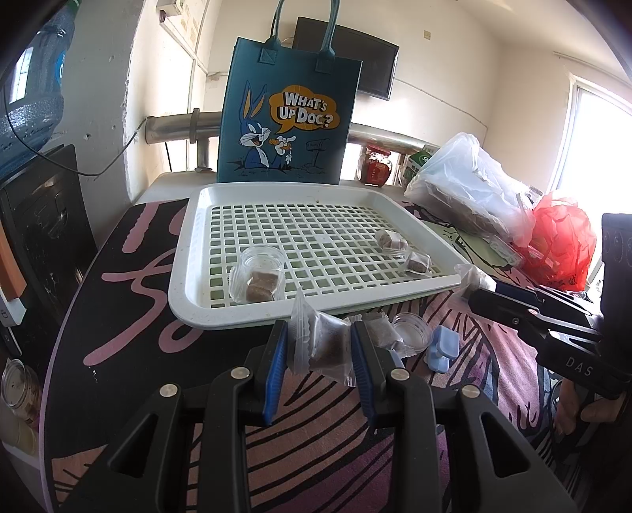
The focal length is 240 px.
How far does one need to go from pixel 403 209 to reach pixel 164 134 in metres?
0.505

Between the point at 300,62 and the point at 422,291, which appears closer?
the point at 422,291

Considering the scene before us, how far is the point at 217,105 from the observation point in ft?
3.856

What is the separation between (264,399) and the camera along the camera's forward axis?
69 millimetres

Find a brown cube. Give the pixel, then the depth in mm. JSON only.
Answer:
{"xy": [328, 347], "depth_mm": 114}

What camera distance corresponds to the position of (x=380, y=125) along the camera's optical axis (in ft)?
5.195

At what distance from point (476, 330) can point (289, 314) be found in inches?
8.11

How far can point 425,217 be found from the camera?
46.9cm

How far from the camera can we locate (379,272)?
0.837 ft

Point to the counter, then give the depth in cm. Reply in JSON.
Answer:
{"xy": [130, 276], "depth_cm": 19.2}

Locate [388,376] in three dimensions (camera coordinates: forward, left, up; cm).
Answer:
(7.8, -2.5, -4.0)

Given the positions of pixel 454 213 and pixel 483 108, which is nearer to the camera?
pixel 454 213

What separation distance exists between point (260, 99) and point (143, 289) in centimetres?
38.1

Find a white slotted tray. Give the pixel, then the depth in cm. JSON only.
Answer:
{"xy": [185, 292], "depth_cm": 15.1}

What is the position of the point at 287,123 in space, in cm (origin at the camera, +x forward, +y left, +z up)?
(41.3, 5.9, 27.5)

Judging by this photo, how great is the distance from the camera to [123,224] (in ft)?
0.848

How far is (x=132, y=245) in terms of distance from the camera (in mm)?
230

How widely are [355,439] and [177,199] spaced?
378 millimetres

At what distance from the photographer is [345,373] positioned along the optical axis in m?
0.117

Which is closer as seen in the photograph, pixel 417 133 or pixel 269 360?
pixel 269 360
